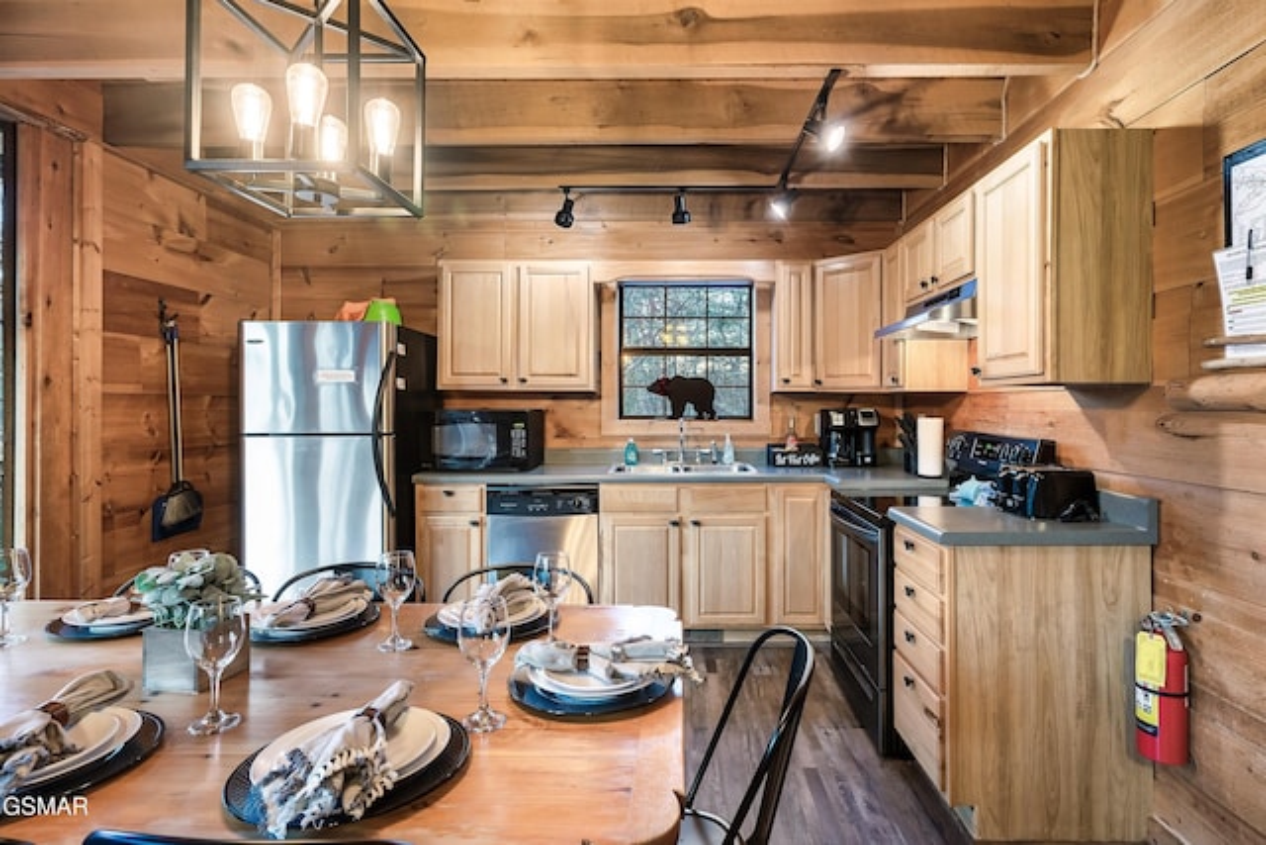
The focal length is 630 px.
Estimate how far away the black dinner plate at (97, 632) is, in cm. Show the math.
Edges: (45, 630), (141, 632)
Actual size ≈ 22.5 cm
Size in the image = √((141 - 45)² + (632 - 630)²) = 96 px
Distance = focal length · actual size / size in the image = 630 · 22.5 / 96 = 147.7 cm
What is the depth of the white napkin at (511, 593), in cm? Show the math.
Edges: (436, 615), (544, 603)
Actual size ≈ 28.3 cm
Size in the image = √((544 - 436)² + (615 - 603)²) = 109 px
Distance = focal length · actual size / size in the image = 630 · 28.3 / 109 = 163.6 cm
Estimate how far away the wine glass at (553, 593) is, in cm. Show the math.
Edges: (552, 551), (552, 640)
Actual size ≈ 20.4 cm
Size in the image = 640 - 551 = 89 px
Distance = focal length · actual size / size in the image = 630 · 20.4 / 89 = 144.4 cm
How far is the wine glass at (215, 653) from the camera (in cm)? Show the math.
Edges: (215, 599), (215, 734)
Actual size ≈ 23.2 cm
Size in the image = 734 - 599 = 135 px
Distance = focal length · actual size / size in the image = 630 · 23.2 / 135 = 108.3 cm
